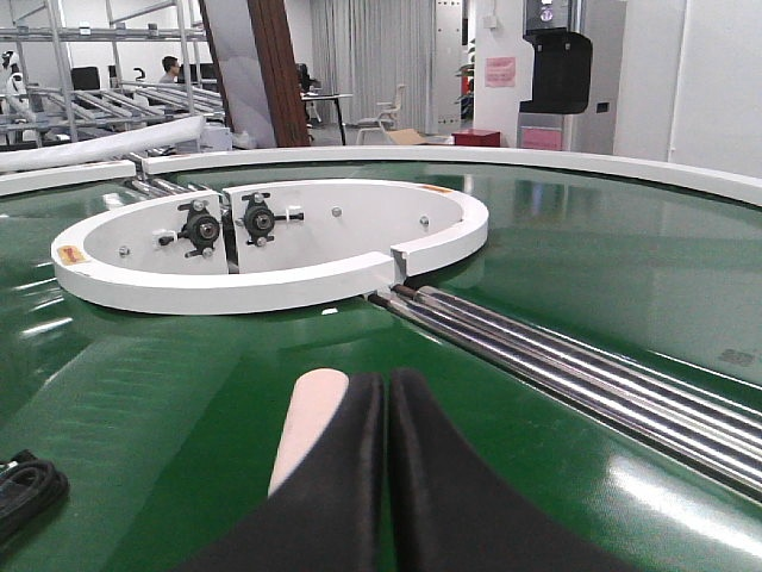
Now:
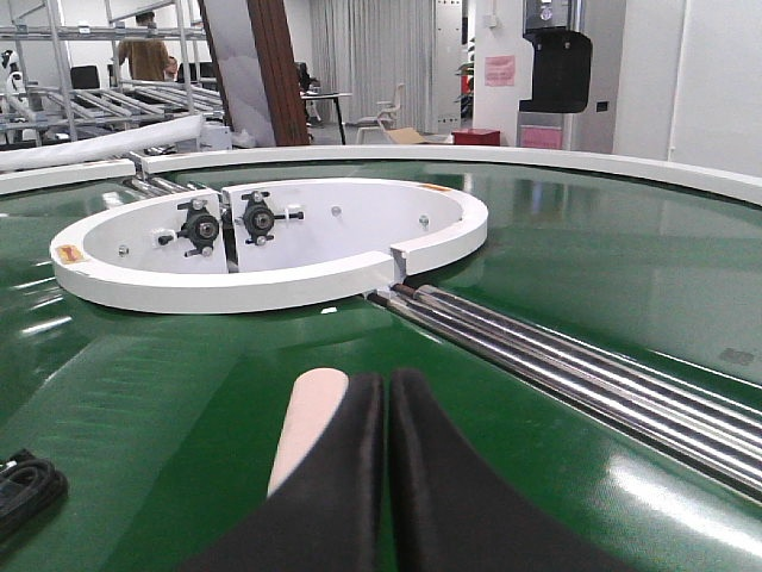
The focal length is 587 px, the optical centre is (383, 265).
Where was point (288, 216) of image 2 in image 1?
[289, 217]
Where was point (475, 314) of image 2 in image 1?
[475, 314]
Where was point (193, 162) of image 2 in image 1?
[193, 163]
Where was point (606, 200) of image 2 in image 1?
[606, 201]
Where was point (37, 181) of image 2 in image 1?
[38, 182]
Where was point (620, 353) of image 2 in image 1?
[620, 354]
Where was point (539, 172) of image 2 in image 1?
[540, 173]
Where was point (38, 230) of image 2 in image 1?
[39, 231]
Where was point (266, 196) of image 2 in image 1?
[266, 196]
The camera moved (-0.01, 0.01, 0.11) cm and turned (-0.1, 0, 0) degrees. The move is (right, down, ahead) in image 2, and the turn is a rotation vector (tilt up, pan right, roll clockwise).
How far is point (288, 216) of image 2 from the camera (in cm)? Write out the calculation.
In image 1: (289, 217)
Lens distortion: small
Corrected for the turn = (289, 217) rotated by (0.1, 0, 0) degrees = (289, 216)
Parallax in x = 289 - 288 = 1 px, too small to triangulate
Depth ≈ 116.0 cm
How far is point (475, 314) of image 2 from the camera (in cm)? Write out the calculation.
In image 1: (475, 314)
Lens distortion: small
Corrected for the turn = (475, 314) rotated by (0.1, 0, 0) degrees = (475, 313)
Parallax in y = 313 - 314 = -1 px, too small to triangulate
Depth ≈ 63.2 cm
